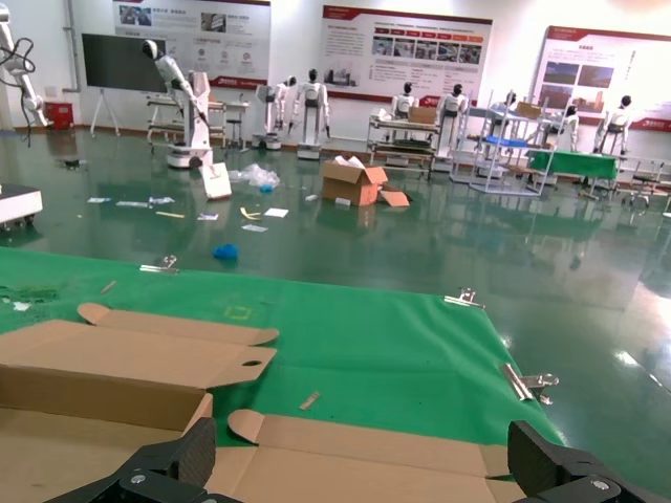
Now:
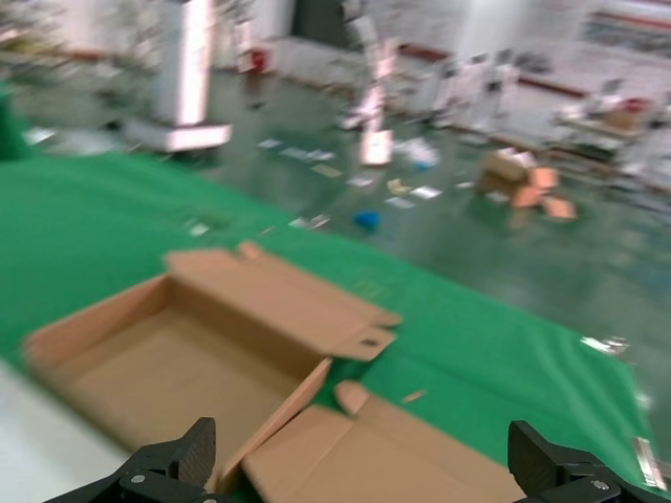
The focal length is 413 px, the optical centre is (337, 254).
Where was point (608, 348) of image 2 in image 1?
[461, 300]
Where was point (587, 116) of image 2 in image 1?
[395, 117]
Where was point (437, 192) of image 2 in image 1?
[287, 209]
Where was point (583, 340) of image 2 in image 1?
[443, 299]
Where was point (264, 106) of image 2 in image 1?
[80, 162]
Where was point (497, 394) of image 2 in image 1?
[385, 370]
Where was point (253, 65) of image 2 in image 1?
[51, 120]
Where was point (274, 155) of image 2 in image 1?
[108, 209]
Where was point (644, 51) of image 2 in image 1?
[421, 57]
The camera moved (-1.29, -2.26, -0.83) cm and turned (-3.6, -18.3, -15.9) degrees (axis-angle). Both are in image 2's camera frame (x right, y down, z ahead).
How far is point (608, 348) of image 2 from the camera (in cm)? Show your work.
In image 1: (461, 300)
Lens distortion: small
Corrected for the turn = (461, 300) rotated by (3.6, 18.3, 15.9) degrees = (605, 336)
Shift in y = 336 - 348 = -12 px
Pixels from centre = 336 - 254 = 82 px
Depth = (focal length * move down - pixels from centre * move ahead) / shift = (413 * (-2.26) - 82 * (-0.83)) / (-12) = (-933.38 - (-68.06)) / (-12) = -865.32 / (-12) = 72.1 cm
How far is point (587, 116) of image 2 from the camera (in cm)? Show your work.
In image 1: (395, 117)
Lens distortion: small
Corrected for the turn = (395, 117) rotated by (3.6, 18.3, 15.9) degrees = (589, 113)
Shift in y = 113 - 116 = -3 px, too small to triangulate
Depth by eye: about 534.0 cm
